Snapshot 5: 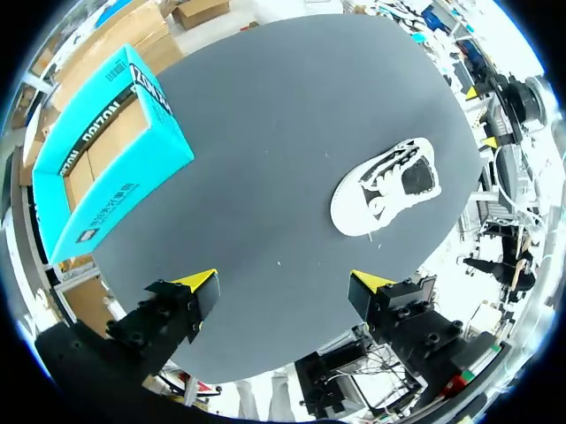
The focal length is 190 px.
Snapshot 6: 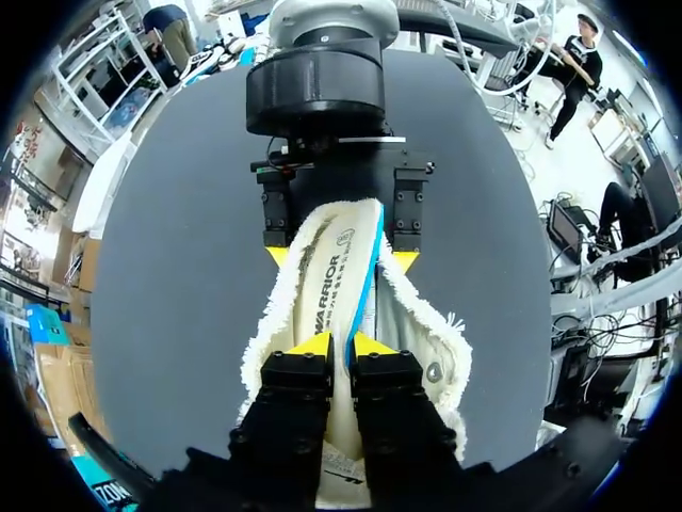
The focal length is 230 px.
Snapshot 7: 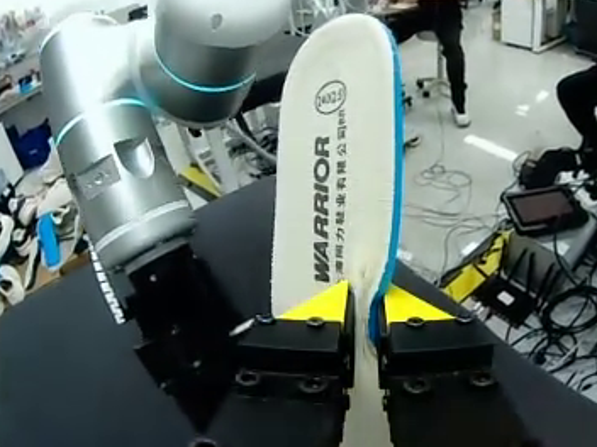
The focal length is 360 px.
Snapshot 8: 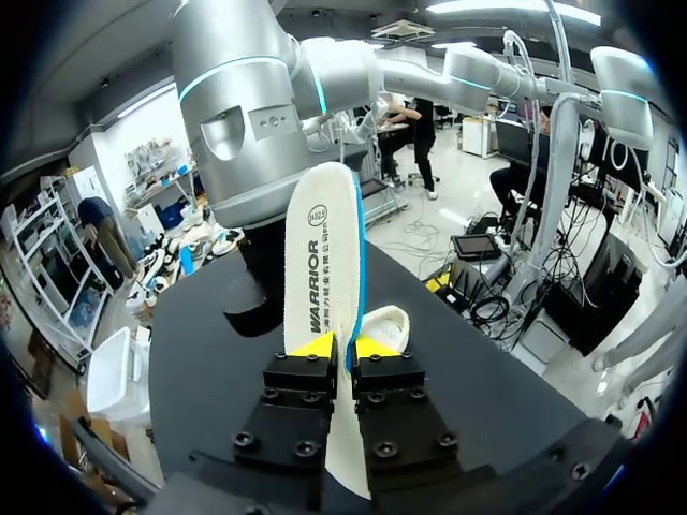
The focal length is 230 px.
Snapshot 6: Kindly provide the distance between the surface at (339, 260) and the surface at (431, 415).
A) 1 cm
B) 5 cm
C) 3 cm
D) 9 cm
D
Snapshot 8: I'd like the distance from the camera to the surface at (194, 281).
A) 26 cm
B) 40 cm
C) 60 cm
C
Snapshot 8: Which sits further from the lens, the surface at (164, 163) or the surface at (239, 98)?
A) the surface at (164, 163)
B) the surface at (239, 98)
A
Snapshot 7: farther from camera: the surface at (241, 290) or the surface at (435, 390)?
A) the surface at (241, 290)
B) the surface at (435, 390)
A
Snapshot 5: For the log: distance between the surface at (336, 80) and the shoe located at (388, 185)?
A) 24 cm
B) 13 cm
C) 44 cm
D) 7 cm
A
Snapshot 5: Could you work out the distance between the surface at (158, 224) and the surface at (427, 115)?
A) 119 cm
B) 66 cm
B
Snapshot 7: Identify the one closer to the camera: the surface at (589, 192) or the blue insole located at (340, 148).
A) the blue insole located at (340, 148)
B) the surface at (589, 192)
A
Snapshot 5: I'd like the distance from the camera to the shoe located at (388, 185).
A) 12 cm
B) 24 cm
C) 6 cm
B
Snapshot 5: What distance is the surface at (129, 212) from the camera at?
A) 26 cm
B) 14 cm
A
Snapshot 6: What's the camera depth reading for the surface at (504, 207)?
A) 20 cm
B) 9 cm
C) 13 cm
A
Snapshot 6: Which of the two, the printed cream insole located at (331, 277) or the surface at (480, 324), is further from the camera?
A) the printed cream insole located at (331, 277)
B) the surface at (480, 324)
B
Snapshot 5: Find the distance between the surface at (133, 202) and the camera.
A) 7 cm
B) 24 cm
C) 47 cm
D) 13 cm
B
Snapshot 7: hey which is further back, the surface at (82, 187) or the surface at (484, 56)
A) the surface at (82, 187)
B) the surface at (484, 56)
B
